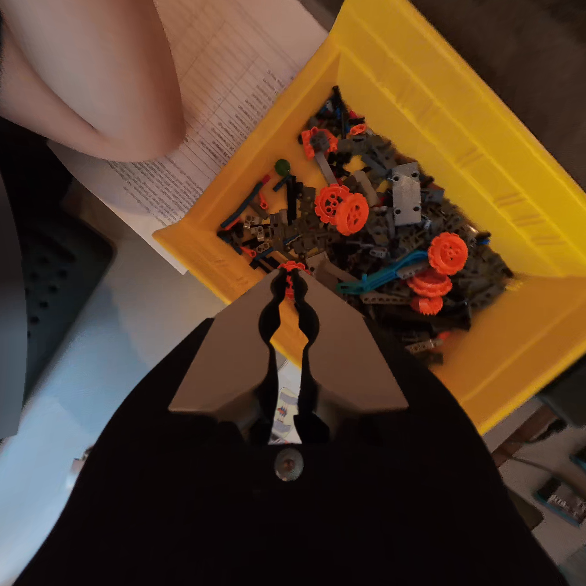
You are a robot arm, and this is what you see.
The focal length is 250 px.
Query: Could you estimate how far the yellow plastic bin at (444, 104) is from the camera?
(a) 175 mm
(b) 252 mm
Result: a
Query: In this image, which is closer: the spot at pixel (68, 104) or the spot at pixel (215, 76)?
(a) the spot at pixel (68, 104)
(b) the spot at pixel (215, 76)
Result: a
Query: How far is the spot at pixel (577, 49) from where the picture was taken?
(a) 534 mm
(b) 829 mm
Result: b
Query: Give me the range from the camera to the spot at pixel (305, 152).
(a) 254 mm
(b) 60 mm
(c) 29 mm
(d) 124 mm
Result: a
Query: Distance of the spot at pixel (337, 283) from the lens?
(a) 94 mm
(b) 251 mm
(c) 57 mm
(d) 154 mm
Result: b
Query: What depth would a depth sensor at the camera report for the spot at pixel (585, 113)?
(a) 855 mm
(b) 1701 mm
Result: a
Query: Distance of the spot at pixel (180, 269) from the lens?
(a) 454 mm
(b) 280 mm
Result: b
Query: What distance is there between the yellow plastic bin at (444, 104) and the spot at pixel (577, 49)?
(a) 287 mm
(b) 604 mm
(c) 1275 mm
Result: c
